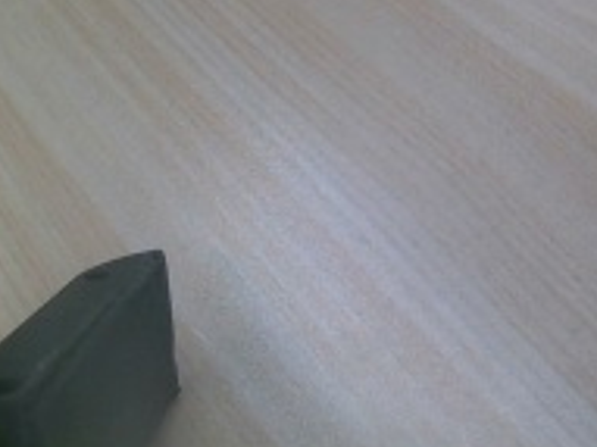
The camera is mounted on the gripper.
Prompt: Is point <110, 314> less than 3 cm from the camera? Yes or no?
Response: no

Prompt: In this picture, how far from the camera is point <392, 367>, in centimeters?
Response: 10.2 cm

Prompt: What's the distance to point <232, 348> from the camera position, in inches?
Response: 4.2 in

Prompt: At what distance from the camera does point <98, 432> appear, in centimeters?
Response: 7.3 cm

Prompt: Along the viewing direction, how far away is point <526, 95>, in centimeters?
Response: 12.6 cm

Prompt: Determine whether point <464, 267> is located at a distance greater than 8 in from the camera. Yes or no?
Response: no

